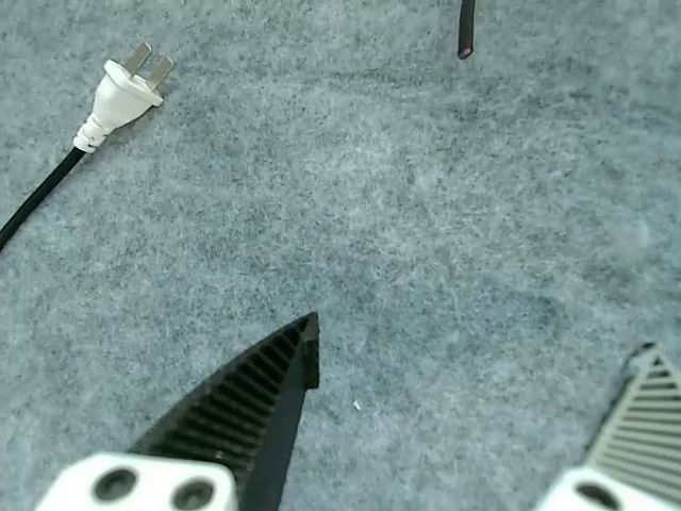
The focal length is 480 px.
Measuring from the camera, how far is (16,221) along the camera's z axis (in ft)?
0.673

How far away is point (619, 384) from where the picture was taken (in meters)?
0.133

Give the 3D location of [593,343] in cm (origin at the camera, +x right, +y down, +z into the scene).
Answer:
(7.2, 2.5, 13.7)

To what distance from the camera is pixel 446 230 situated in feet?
0.509

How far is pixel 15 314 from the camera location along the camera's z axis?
0.649 ft

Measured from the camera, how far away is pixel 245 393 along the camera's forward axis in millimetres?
99

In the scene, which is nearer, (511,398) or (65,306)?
(511,398)

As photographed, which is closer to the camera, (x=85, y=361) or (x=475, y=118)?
(x=475, y=118)

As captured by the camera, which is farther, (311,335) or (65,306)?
(65,306)

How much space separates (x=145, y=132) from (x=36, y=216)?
6.0 centimetres

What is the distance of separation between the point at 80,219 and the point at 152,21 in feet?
0.305

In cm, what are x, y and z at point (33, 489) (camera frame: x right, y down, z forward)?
(-11.3, 8.6, 17.6)

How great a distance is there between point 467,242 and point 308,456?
0.276 ft

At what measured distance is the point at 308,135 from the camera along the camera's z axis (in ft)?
0.584

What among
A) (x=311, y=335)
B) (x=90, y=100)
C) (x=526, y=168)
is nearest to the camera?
(x=311, y=335)

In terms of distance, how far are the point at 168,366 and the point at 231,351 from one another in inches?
0.99

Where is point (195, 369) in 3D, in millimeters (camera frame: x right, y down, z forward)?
(-51, 40, 169)

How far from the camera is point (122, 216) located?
0.194 metres

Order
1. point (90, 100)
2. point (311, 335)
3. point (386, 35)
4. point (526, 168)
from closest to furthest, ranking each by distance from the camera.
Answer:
point (311, 335), point (526, 168), point (386, 35), point (90, 100)

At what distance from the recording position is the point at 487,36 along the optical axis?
0.167 m

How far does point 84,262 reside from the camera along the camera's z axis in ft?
0.635

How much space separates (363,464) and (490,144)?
0.357 ft

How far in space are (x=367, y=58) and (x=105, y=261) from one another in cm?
12.8
